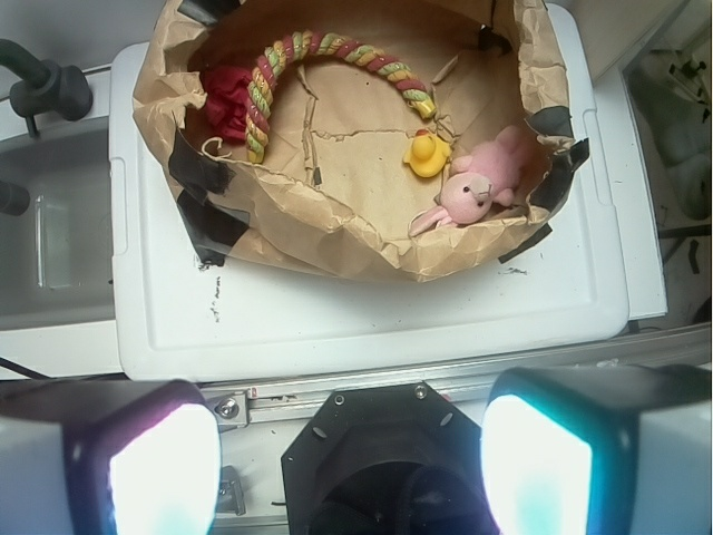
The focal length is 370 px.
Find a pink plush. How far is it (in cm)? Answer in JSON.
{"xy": [484, 178], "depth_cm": 26.4}
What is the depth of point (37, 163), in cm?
35.5
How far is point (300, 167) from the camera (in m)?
0.30
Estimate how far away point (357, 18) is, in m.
0.29
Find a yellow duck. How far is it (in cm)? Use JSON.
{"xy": [427, 155], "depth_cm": 28.1}
